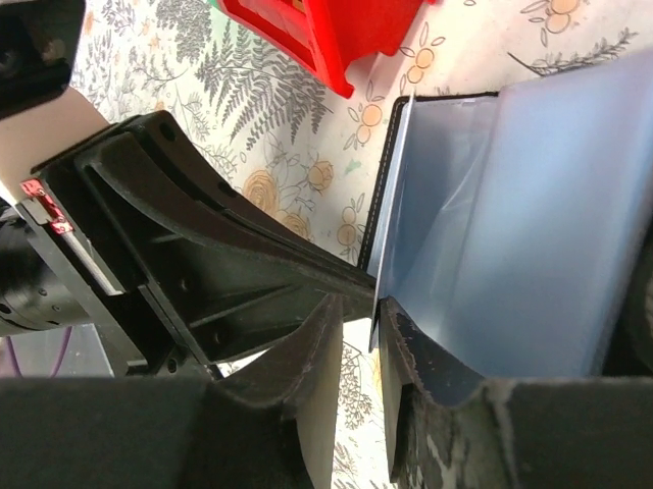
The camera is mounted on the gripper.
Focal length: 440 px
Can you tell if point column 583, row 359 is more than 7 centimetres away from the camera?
yes
